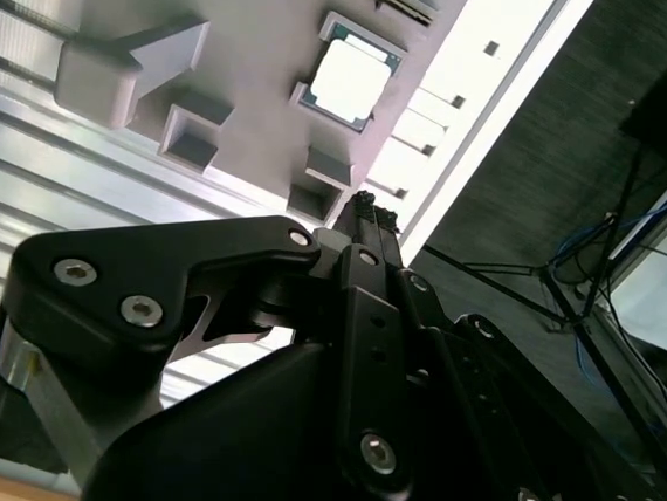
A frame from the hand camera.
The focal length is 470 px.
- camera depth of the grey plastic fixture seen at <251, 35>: 30.5 cm
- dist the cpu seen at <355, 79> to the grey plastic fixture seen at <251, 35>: 7.4 cm
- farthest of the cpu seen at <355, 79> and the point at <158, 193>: the point at <158, 193>
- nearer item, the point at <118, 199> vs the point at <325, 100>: the point at <325, 100>
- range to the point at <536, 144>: 120.2 cm
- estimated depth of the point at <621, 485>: 8.4 cm
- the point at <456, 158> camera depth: 35.3 cm
